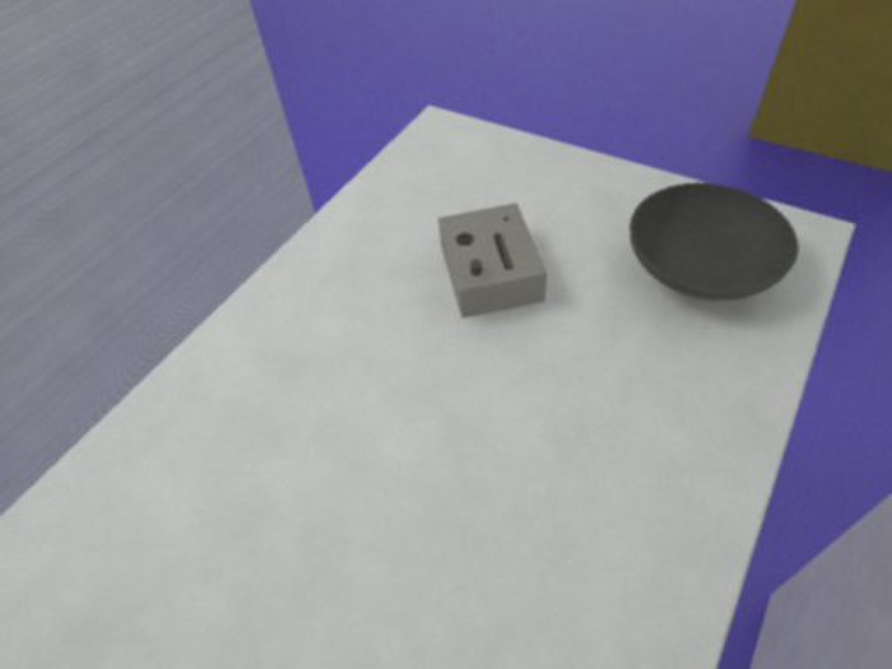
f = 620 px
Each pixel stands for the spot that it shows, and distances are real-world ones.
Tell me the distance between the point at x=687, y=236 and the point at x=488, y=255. 21 cm.
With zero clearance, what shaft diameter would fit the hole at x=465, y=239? 2 cm.
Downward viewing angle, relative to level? 52°.
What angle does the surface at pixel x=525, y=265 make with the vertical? 90°.
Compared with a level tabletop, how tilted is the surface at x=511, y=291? 90°.
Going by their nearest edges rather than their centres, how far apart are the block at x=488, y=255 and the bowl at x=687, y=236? 9 cm.
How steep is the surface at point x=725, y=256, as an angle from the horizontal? 0°.
